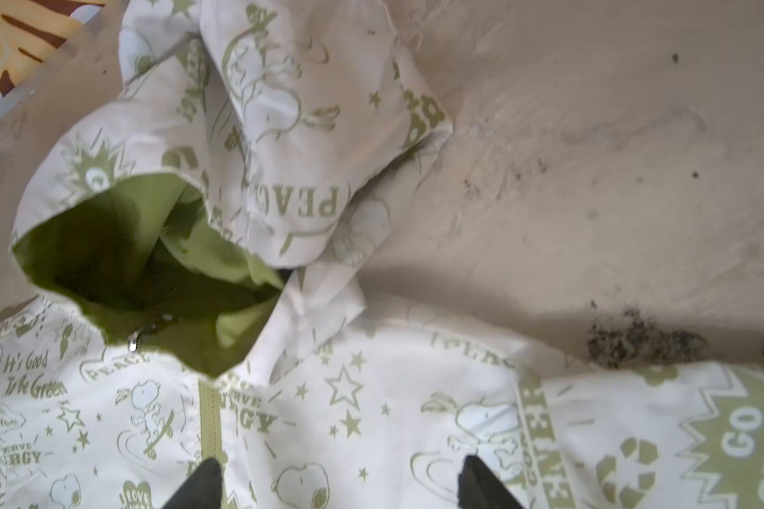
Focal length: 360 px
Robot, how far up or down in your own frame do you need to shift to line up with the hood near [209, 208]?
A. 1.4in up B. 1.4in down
A
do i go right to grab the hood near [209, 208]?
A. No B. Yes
A
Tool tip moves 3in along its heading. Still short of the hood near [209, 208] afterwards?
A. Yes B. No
A
